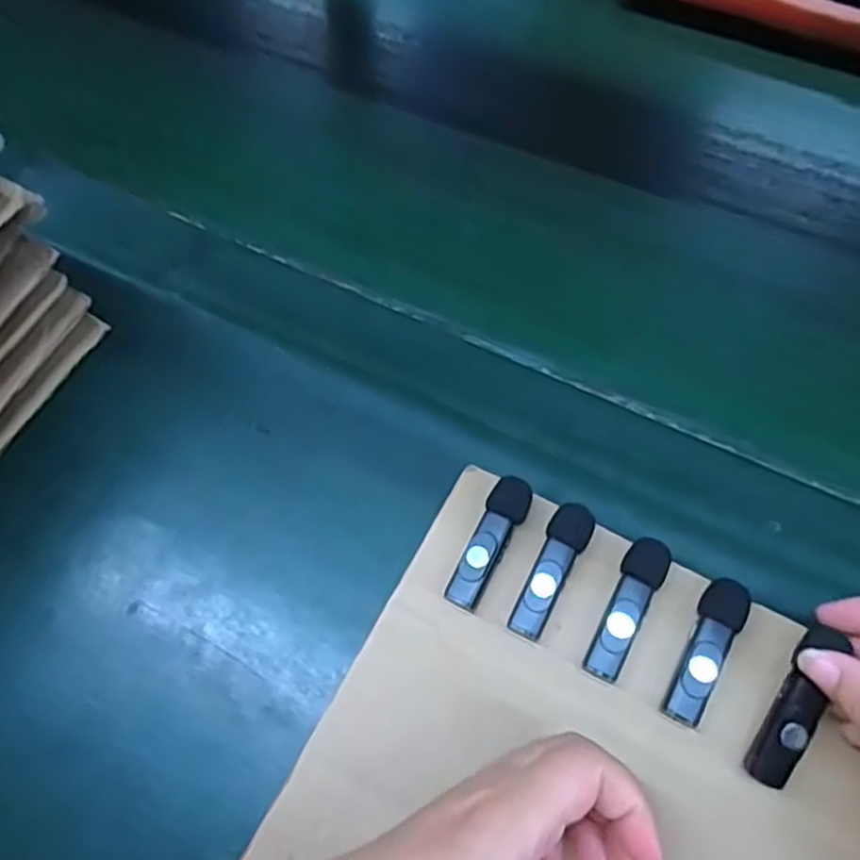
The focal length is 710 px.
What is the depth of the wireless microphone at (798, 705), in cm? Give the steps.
Edges: (835, 630), (762, 784)
Physical size across the line of sight ≈ 6.8 cm
Apparent size = √((835 − 762)² + (784 − 630)²) = 170 px
Distance = focal length × physical size ÷ apparent size = 710 × 6.8 ÷ 170 = 28.4 cm
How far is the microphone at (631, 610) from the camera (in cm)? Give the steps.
Edges: (658, 540), (593, 676)
Physical size across the line of sight ≈ 6.7 cm
Apparent size = √((658 − 593)² + (676 − 540)²) = 151 px
Distance = focal length × physical size ÷ apparent size = 710 × 6.7 ÷ 151 = 31.5 cm
